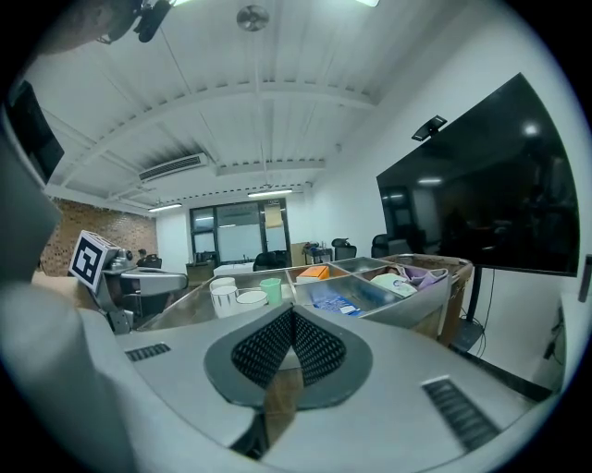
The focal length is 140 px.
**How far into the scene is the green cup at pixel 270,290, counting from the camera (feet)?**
1.3 ft

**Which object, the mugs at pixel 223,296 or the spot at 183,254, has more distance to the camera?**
the spot at 183,254

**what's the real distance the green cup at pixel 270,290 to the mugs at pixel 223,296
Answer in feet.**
0.4 ft

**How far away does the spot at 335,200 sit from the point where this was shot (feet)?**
8.8 ft

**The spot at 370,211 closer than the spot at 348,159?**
yes

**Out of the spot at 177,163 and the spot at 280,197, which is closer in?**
the spot at 177,163

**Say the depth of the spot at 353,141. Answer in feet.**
5.9 ft

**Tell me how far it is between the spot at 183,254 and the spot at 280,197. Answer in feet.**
11.8 ft

